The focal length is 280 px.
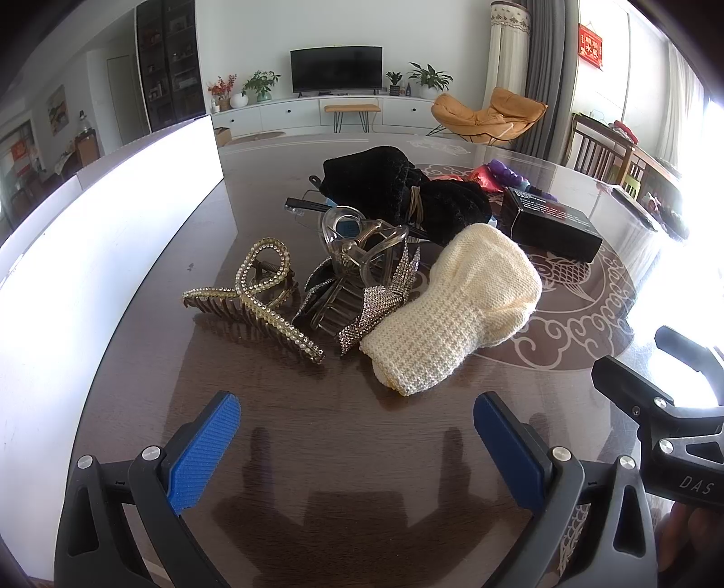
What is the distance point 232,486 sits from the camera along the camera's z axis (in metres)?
0.106

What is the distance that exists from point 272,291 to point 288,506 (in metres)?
0.123

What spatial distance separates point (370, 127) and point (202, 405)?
8.889ft

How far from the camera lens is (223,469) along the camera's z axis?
0.112 metres

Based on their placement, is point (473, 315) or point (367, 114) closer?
point (473, 315)

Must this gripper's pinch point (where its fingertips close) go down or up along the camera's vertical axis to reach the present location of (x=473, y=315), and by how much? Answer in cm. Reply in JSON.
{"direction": "up", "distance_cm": 3.4}

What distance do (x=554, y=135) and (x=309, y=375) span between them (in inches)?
109.33

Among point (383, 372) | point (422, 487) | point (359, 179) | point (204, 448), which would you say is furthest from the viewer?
point (359, 179)

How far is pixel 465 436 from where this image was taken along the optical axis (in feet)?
0.404

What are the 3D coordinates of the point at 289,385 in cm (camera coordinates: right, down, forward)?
(-3.5, 3.9, 14.4)

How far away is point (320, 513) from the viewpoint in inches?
3.97

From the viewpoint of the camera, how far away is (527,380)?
5.55 inches

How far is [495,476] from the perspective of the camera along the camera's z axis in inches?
4.22

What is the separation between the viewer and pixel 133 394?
134 mm

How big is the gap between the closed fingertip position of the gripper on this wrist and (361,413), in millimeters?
16

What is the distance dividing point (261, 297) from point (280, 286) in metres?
0.013

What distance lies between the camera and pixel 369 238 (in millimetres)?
150

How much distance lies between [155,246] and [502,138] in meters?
2.026

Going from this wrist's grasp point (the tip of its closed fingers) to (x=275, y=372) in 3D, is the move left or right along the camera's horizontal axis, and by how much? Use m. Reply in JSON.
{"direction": "left", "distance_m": 0.044}

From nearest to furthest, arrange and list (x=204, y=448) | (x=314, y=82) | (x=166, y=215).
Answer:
1. (x=204, y=448)
2. (x=166, y=215)
3. (x=314, y=82)

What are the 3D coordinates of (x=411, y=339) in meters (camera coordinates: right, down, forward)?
(0.027, 0.013, 0.130)

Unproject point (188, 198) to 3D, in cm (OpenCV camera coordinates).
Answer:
(-19.8, -13.7, 27.1)

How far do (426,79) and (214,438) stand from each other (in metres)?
2.910

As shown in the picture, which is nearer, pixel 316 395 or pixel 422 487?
pixel 422 487

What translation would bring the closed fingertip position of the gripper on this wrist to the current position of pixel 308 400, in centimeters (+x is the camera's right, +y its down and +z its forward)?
(-2.3, 1.0, 0.8)

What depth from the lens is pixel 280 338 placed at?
147mm

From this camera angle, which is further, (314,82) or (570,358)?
(314,82)
